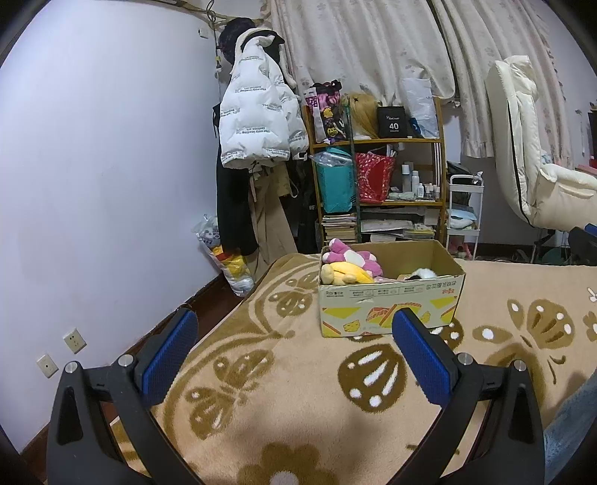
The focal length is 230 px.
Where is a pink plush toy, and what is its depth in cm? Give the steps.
Pixel: (369, 261)
Endpoints: (330, 250), (379, 265)
Size in pixels = √((379 − 330)² + (265 − 250)²) = 51 px
Physical size ≈ 10.0 cm
Depth = focal length × physical size ÷ size in pixels = 230 × 10.0 ÷ 51 = 45.1 cm
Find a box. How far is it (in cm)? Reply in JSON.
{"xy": [351, 310], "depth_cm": 34.0}
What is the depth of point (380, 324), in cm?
34.6
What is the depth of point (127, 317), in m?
0.833
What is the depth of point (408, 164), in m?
1.106
